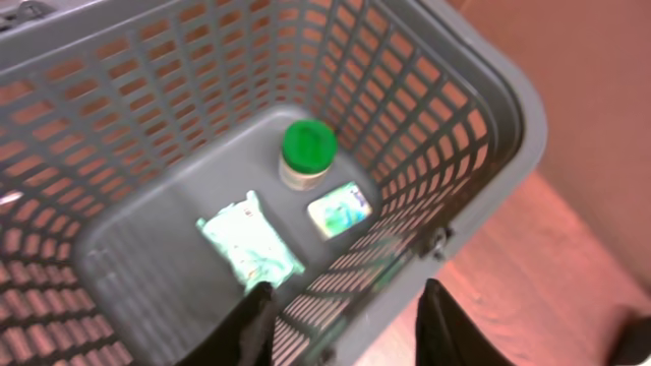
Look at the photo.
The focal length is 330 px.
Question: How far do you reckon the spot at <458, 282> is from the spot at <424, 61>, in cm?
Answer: 33.4

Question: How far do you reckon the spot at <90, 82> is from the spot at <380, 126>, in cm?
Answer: 29.3

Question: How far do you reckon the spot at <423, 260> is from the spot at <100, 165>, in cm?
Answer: 33.9

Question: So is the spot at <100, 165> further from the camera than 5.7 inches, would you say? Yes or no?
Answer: Yes

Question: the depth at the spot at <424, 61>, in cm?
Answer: 30.9

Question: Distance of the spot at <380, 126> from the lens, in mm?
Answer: 403

